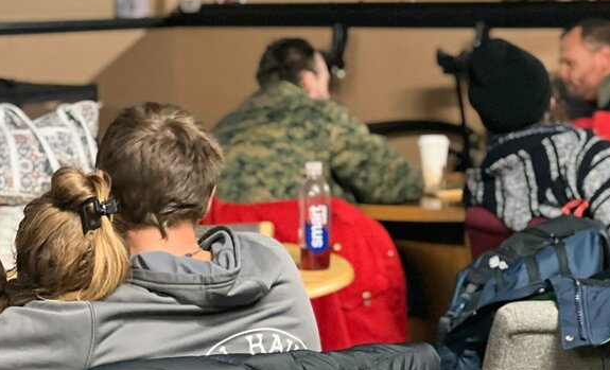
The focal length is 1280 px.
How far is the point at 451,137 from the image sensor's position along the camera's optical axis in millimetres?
4174

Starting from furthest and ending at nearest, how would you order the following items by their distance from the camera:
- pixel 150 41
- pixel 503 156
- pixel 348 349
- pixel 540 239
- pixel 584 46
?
pixel 150 41 → pixel 584 46 → pixel 503 156 → pixel 540 239 → pixel 348 349

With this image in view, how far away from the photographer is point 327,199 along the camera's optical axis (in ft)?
10.8

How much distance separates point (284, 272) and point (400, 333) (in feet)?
5.41

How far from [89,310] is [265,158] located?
1899 millimetres

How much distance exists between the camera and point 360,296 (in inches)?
136

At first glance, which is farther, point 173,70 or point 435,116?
point 173,70

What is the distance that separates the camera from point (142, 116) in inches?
78.2

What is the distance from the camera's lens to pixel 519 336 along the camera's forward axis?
7.07 feet

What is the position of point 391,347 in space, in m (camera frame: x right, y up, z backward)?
(0.12, -0.23, -1.81)

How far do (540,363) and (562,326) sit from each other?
0.09 meters

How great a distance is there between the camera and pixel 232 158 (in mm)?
3615

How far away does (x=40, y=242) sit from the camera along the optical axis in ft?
5.83

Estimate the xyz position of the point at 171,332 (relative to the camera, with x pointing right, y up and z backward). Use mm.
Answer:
(-190, -209, -1811)

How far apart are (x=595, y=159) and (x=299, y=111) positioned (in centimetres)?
95

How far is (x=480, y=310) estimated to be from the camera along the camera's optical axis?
2.37 meters

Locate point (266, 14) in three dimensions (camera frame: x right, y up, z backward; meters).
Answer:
(-0.14, 0.61, -4.61)

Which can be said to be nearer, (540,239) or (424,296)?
(540,239)

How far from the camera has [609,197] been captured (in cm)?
309

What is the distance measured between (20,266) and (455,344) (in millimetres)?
957

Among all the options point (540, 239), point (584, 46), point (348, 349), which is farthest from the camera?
point (584, 46)

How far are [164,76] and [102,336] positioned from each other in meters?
3.32

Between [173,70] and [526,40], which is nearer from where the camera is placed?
[526,40]
